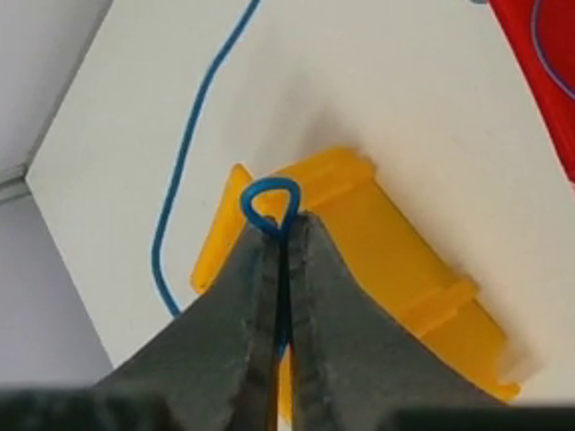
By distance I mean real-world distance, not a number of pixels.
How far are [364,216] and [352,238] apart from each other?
1.7 cm

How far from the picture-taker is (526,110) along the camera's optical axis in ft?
1.323

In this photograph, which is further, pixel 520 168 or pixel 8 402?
pixel 520 168

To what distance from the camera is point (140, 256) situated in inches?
31.73

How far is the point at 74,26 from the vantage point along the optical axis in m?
0.732

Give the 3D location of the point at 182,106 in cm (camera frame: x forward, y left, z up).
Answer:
(65.2, 8.0, 8.3)

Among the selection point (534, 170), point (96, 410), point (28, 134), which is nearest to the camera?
point (96, 410)

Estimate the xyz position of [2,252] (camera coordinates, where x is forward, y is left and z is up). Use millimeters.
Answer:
(989, 323, -40)

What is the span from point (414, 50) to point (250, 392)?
38.7cm

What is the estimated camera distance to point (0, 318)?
3.157 ft

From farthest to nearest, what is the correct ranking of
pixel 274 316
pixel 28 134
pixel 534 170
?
pixel 28 134, pixel 534 170, pixel 274 316

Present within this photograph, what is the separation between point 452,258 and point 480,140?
0.077m

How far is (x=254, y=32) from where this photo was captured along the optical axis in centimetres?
55.0

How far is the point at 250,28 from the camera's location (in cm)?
55.1

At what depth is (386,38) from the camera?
17.98 inches

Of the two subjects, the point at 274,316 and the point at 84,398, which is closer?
the point at 84,398

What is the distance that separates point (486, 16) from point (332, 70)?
12.2 cm

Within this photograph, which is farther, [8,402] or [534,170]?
[534,170]

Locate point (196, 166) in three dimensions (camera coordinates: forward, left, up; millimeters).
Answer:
(669, 70, 39)

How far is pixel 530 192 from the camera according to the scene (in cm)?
41.8

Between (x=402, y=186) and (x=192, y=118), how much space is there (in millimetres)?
204

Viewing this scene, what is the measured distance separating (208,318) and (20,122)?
0.823m

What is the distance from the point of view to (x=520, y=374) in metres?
0.467
